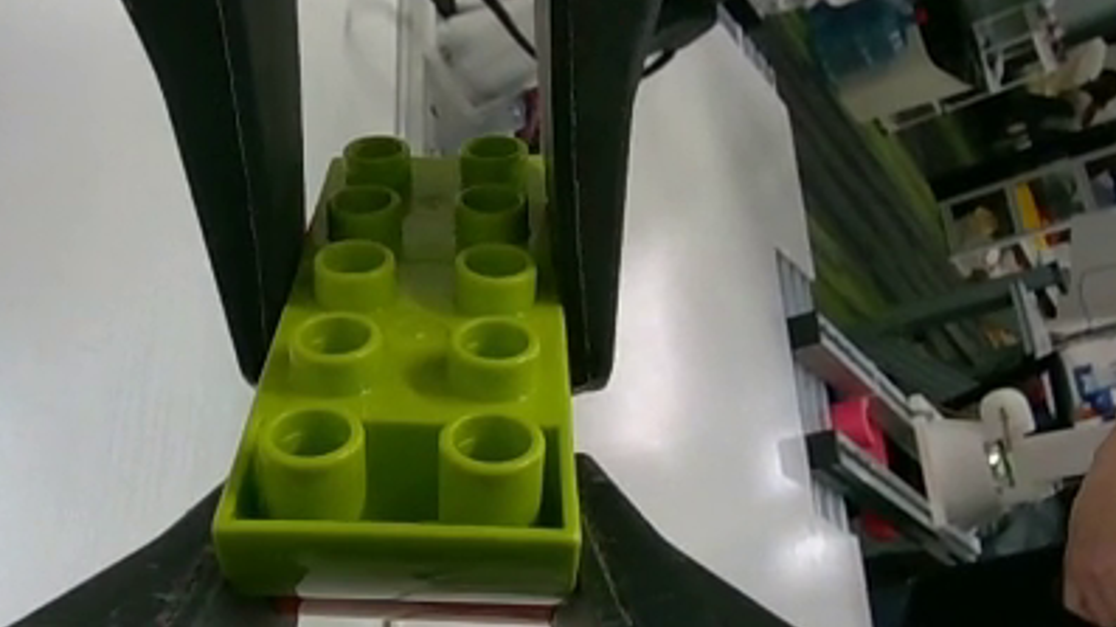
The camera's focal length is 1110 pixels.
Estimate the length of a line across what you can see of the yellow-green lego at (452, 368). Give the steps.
True span ≈ 3.1 cm
Edge pixels: (265, 368), (566, 368)
Apparent span = 566 − 265 = 301 px
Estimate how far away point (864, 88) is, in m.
5.207
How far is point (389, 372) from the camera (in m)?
0.110
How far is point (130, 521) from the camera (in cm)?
33.9
